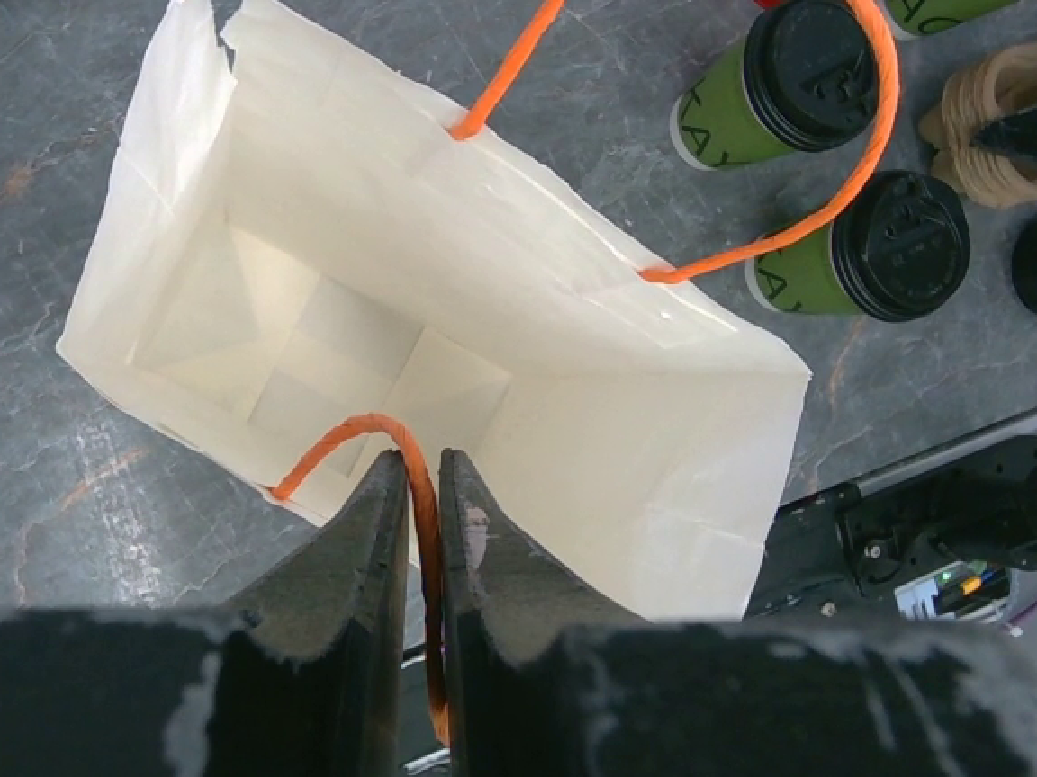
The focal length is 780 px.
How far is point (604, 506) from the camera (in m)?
0.31
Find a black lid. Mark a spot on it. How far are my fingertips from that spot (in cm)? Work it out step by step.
Where the fingertips would meet: pixel (422, 467), depth ≈ 14.9 cm
Black lid: pixel (809, 62), depth ≈ 43.5 cm
Forward = object depth − fingertip depth = 43.5 − 14.9 = 28.6 cm
Right of the fingertips ≈ 21.4 cm
Down from the fingertips ≈ -19.2 cm
Total distance = √(forward² + right² + down²) = √(28.6² + 21.4² + (-19.2)²) = 40.6 cm
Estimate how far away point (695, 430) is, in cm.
28.0
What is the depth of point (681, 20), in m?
0.55
